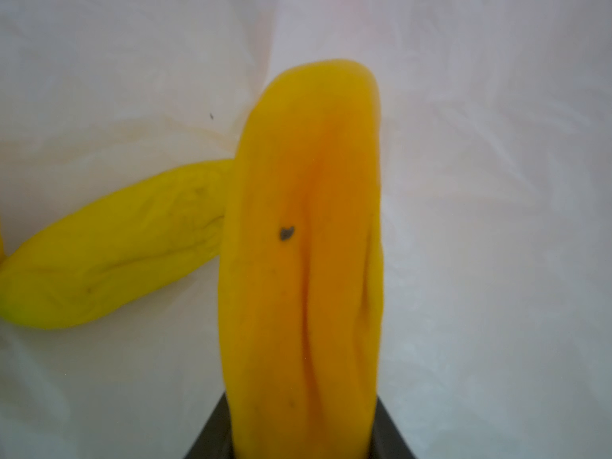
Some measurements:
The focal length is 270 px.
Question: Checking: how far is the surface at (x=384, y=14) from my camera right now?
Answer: About 10.7 inches.

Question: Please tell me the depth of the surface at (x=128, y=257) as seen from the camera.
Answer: About 5.0 inches.

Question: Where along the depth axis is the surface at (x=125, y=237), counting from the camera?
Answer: About 5.0 inches.

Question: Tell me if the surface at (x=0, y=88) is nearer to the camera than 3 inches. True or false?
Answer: False.

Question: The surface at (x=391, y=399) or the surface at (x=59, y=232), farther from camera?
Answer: The surface at (x=391, y=399).

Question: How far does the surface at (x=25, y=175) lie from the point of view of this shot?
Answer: About 5.2 inches.

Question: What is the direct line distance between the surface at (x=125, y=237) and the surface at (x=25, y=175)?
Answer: About 2.5 inches.

